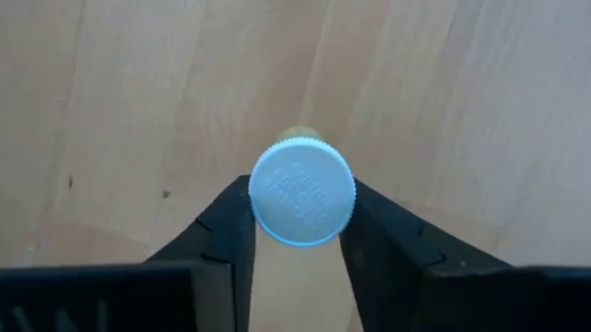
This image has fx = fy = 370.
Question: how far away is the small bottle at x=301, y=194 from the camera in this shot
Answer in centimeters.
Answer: About 8.2 centimetres.

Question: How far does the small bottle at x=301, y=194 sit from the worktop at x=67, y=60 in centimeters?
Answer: About 10.1 centimetres.

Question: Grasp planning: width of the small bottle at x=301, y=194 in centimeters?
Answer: About 2.5 centimetres.

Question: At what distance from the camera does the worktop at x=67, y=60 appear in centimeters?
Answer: About 13.1 centimetres.

